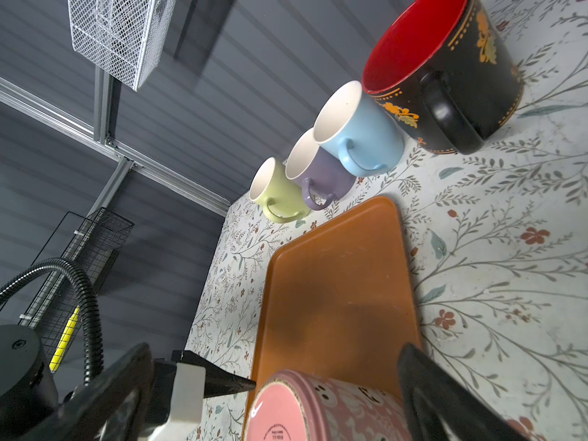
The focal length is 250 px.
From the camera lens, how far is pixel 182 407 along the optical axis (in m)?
0.14

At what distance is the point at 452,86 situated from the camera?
0.729ft

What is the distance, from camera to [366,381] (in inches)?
10.01

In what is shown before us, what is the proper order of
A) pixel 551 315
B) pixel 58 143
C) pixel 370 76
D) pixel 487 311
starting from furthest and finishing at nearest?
pixel 58 143 > pixel 370 76 > pixel 487 311 > pixel 551 315

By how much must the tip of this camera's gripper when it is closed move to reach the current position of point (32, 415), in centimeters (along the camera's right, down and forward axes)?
(-15.5, 6.6, 4.9)

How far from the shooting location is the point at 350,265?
1.090 ft

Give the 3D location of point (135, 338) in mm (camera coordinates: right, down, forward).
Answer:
(-462, 321, 690)

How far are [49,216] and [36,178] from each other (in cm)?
10.8

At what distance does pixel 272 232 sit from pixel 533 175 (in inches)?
16.65

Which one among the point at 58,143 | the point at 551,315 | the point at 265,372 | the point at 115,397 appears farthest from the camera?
the point at 58,143

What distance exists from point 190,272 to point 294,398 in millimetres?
773

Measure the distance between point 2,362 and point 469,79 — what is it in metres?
0.39

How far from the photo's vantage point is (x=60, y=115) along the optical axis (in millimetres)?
687

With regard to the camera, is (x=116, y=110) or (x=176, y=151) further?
(x=176, y=151)

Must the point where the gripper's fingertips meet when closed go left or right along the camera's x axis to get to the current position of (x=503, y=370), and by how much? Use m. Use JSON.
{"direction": "right", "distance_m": 0.154}

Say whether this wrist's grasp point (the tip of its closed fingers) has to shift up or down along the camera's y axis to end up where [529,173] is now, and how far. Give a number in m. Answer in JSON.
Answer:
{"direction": "up", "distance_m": 0.086}

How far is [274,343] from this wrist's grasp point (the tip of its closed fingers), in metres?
0.32

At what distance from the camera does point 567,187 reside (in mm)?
201

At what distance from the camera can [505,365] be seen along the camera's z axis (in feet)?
0.62

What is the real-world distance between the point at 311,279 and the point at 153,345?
616 mm

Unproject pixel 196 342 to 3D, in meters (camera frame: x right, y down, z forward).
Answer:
(-0.259, 0.301, 0.641)

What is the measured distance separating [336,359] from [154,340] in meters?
0.66

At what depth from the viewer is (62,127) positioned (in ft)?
2.26

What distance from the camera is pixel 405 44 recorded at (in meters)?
0.28

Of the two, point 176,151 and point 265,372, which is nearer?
point 265,372

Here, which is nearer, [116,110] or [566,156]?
[566,156]

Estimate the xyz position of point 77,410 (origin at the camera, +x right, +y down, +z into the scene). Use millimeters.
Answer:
(-54, 44, 58)
